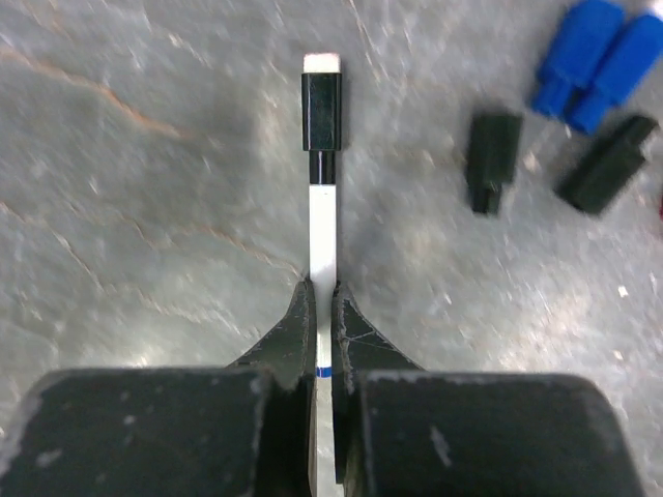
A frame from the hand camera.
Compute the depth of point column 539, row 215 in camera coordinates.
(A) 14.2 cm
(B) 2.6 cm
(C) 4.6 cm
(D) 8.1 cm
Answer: A
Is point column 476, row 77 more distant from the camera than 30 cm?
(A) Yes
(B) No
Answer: B
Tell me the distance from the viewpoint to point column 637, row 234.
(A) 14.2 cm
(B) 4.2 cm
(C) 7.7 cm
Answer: A
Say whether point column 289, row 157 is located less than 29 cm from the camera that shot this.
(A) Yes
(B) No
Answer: A
